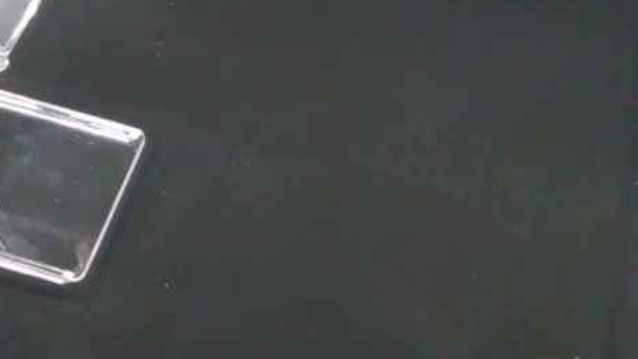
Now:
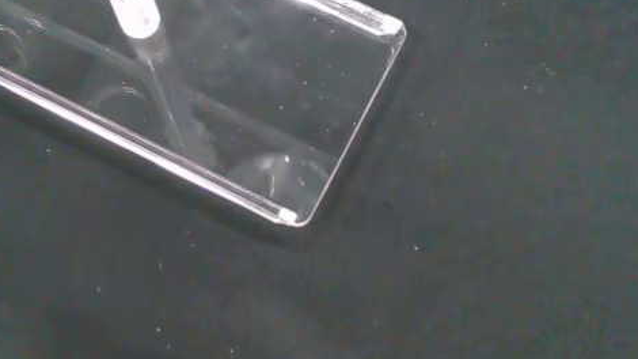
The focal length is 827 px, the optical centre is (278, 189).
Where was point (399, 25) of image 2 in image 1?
[139, 132]
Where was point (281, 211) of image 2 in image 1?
[64, 273]
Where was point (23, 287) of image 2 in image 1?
out of view
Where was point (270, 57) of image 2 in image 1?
[47, 167]
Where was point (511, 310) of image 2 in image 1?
[236, 315]
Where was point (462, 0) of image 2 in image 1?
[183, 110]
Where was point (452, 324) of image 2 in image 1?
[195, 332]
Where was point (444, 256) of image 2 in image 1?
[186, 286]
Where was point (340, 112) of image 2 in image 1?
[102, 197]
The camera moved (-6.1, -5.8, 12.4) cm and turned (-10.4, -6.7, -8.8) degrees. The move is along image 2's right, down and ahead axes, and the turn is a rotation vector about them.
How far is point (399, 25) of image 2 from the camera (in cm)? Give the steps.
In image 1: (139, 132)
Lens distortion: small
Without the rotation = (139, 132) rotated by (10.4, 6.7, 8.8) degrees = (256, -34)
Parallax in x = 256 − 399 = -143 px
Pixels from centre = 256 − 278 = -22 px
Depth = (focal length × move right − pixels from centre × move ahead) ÷ parallax = (827 × (-6.1) − (-22) × 12.4) ÷ (-143) = (-5044.7 − (-272.8)) ÷ (-143) = -4771.9 ÷ (-143) = 33.4 cm
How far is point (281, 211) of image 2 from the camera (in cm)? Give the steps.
In image 1: (64, 273)
Lens distortion: small
Without the rotation = (64, 273) rotated by (10.4, 6.7, 8.8) degrees = (166, 97)
Parallax in x = 166 − 281 = -115 px
Pixels from centre = 166 − 278 = -112 px
Depth = (focal length × move right − pixels from centre × move ahead) ÷ parallax = (827 × (-6.1) − (-112) × 12.4) ÷ (-115) = (-5044.7 − (-1388.8)) ÷ (-115) = -3655.9 ÷ (-115) = 31.8 cm
